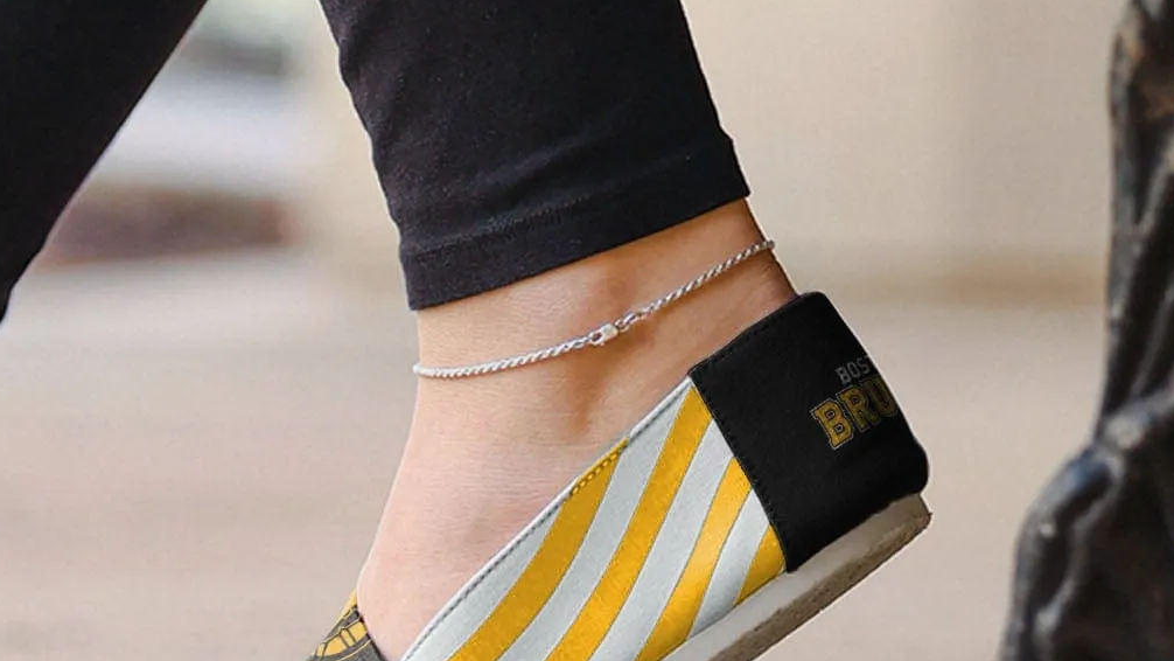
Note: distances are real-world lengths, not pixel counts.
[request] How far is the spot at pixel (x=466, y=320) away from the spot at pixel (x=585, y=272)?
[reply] 3 cm
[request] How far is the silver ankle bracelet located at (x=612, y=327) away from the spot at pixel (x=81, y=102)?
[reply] 18 cm
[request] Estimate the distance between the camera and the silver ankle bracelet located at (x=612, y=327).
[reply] 126 cm
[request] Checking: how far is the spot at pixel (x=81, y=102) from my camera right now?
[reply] 138 cm
